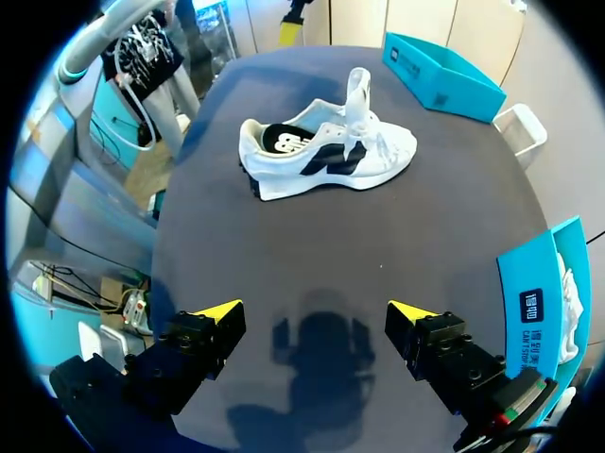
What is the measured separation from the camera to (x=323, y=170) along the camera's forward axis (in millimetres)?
277

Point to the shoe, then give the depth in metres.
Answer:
(326, 152), 0.247 metres

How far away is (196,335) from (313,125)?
29.4 centimetres

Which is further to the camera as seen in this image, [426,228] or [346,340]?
[426,228]

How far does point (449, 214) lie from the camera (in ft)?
0.95

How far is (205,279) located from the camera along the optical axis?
27.1cm

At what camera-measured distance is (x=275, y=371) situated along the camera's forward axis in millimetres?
221

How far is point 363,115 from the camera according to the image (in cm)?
21.5

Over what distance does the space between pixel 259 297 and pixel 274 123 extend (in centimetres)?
35.4

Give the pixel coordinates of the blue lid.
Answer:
(443, 76)

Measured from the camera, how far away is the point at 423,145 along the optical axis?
34.6cm

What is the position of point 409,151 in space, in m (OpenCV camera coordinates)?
(0.155, -0.133, 0.284)

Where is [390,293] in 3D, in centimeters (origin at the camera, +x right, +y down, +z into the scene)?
(10.4, 8.6, 25.3)

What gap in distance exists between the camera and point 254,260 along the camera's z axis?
0.28 m

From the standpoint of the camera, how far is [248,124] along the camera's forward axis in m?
0.22

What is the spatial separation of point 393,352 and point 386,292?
90mm

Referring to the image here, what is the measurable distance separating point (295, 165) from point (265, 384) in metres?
0.31

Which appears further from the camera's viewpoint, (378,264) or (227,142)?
(227,142)

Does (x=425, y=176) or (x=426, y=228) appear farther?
(x=425, y=176)
